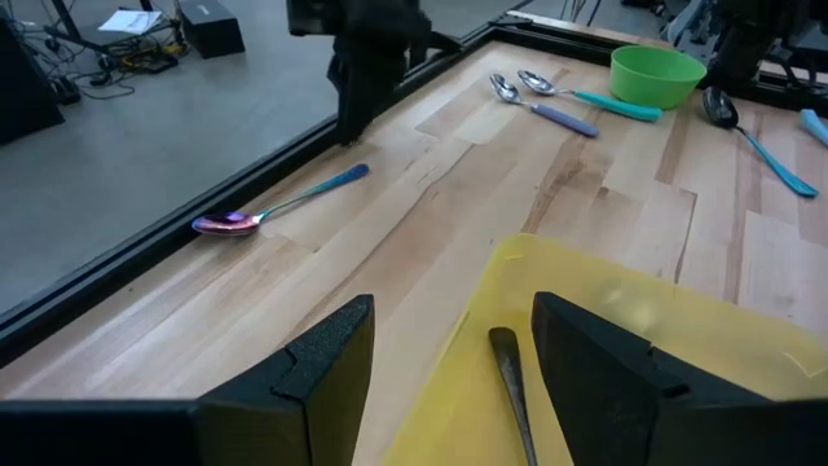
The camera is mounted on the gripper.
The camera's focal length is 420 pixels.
[request] What's the approach distance from the fingertips to the iridescent spoon near (234, 224)? No need to be exact.
[reply] 24 cm more.
[request] Is the iridescent spoon near (234, 224) left or right of the gripper, and by how much? No need to be exact.
[reply] Maybe 17 cm to the left.
[request] Operator check: the yellow plate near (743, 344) left or right of TCP?
[reply] Right, judging by the image.
[request] Along the viewing direction, how far away is the yellow plate? No need to be exact.
[reply] Looks like 29 cm.
